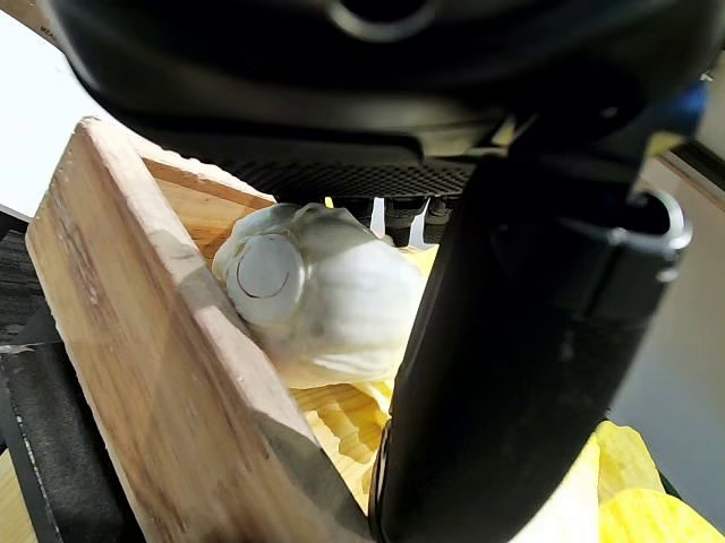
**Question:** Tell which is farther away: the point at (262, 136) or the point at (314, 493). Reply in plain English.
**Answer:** the point at (314, 493)

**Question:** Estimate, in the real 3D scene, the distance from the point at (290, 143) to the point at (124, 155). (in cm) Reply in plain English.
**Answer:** About 12.0 cm apart.

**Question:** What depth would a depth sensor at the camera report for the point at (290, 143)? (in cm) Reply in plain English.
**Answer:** The camera is 5.6 cm from the point at (290, 143).

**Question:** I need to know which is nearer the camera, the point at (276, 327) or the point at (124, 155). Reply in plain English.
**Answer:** The point at (276, 327) is closer to the camera.

